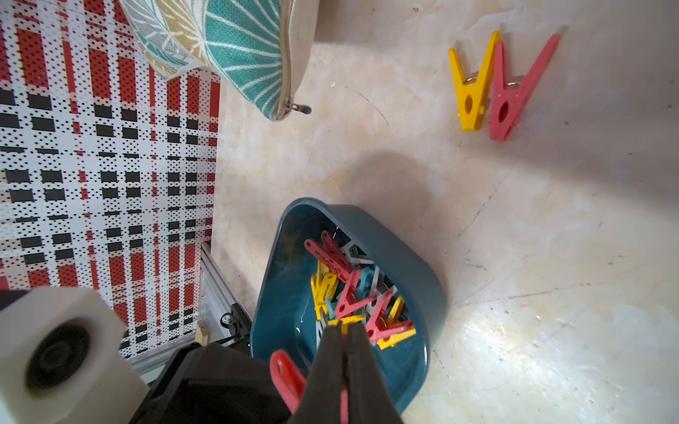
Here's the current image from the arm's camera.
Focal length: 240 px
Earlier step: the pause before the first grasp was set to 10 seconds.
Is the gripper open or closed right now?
The gripper looks closed, with something pinkish-red at its fingers.
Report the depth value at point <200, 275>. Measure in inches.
25.0 inches
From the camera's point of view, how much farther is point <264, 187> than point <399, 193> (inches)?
6.3 inches
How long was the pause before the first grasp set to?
10 seconds
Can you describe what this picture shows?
A gripper reaches over a blue-green bin of colourful clothespins on a pale marbled surface, with a yellow and a red clothespin lying outside it, a patterned zip pouch nearby and a red, black and white checked material to the left.
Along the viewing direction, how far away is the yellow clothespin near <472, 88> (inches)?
6.1 inches
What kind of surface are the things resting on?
A pale, marbled stone-like surface
